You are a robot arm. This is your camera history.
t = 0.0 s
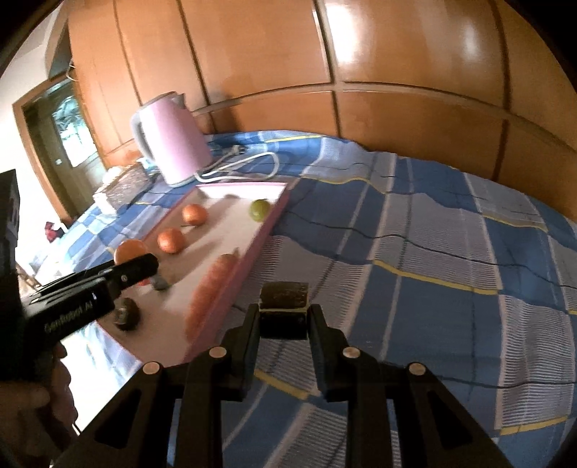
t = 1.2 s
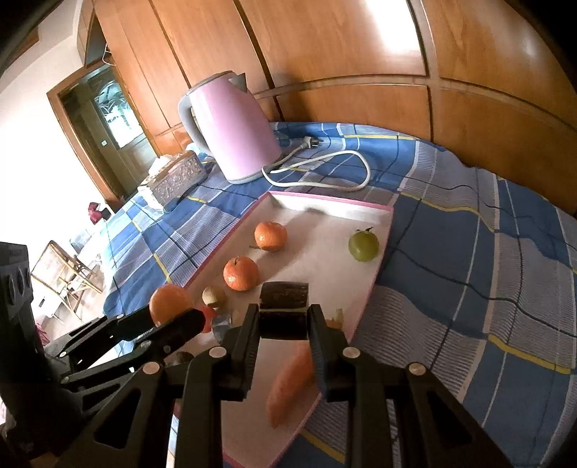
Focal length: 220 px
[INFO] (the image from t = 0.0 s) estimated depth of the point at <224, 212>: 354 mm
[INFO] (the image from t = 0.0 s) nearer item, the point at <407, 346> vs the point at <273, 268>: The point at <407, 346>
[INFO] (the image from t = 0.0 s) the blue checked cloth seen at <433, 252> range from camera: 224 mm
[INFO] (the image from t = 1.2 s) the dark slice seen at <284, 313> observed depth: 110 mm
